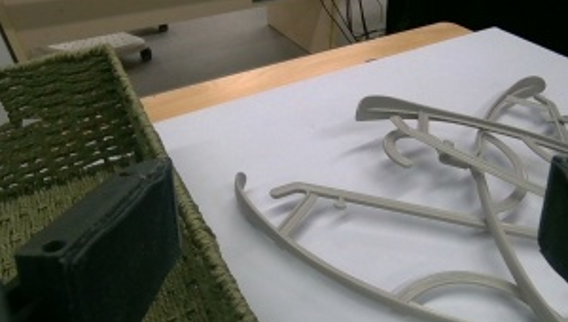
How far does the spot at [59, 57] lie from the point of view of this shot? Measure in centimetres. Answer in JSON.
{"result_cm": 33.1}
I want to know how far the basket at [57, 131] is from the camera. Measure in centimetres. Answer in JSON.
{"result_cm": 36.2}
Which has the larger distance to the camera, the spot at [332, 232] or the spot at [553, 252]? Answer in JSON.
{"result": "spot at [332, 232]"}
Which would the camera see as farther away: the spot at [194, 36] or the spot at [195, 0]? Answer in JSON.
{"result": "spot at [194, 36]"}
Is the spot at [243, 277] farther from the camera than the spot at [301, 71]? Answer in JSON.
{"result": false}
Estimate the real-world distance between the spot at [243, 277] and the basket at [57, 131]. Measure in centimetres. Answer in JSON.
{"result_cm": 20.3}
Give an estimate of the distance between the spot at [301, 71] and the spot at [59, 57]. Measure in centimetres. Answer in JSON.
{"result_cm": 33.9}
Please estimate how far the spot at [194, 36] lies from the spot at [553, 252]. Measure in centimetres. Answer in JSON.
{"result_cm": 221.3}
